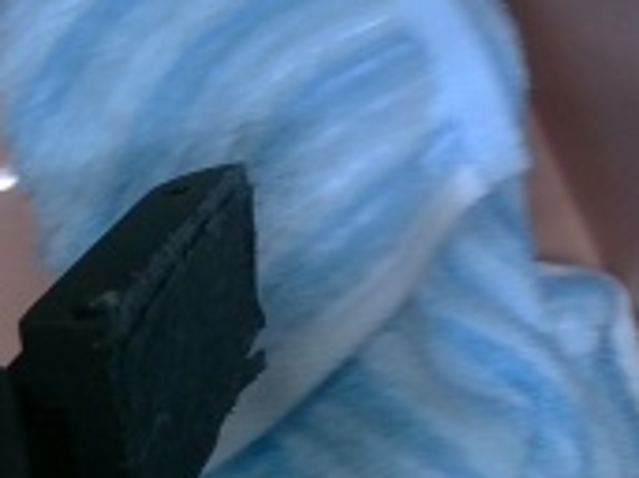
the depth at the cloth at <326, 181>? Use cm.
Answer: About 14.2 centimetres.
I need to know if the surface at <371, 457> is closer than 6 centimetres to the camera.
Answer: no
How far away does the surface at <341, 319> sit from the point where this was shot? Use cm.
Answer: Maybe 14.0 centimetres.
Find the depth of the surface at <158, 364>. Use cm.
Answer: Depth: 7.8 centimetres.
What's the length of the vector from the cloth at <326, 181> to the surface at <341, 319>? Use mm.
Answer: I get 24 millimetres.
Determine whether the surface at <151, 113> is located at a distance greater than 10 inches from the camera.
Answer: no
